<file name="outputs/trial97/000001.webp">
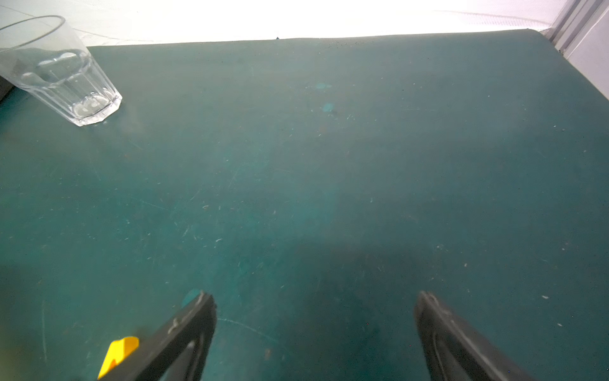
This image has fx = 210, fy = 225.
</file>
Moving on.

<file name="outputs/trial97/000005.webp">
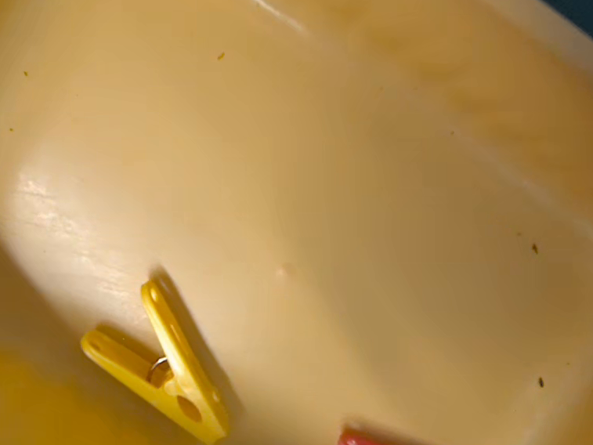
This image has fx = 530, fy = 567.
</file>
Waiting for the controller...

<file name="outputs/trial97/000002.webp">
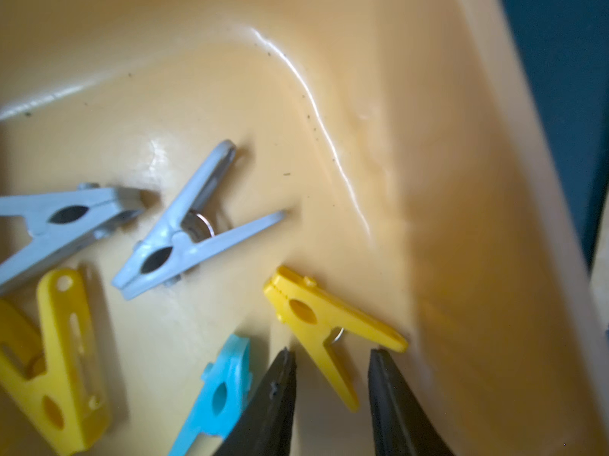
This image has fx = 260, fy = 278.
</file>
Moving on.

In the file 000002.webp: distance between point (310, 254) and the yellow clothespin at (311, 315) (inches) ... 0.8
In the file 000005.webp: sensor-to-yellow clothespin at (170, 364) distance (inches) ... 6.8
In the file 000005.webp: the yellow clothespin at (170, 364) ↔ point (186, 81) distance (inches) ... 3.5
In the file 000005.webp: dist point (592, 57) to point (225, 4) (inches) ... 4.0
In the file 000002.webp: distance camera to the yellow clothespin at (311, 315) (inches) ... 3.7
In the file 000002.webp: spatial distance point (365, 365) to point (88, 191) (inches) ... 4.5
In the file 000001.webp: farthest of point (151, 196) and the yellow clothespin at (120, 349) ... point (151, 196)
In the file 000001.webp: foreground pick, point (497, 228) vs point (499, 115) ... point (497, 228)
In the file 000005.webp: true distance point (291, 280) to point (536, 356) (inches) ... 3.6
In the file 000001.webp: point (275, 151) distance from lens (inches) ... 9.1
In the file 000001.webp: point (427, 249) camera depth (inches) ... 6.4
